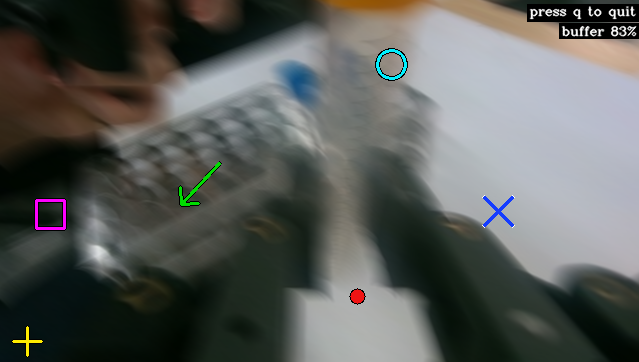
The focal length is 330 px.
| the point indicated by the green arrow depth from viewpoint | 0.204 metres. |
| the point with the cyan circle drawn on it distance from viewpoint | 0.059 metres. |
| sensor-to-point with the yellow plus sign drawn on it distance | 0.268 metres. |
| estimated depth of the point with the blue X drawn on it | 0.248 metres. |
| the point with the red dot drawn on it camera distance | 0.221 metres. |
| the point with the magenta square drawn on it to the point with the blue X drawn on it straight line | 1.451 metres. |
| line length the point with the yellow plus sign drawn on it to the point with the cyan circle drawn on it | 0.361 metres. |
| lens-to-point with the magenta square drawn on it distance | 1.178 metres. |
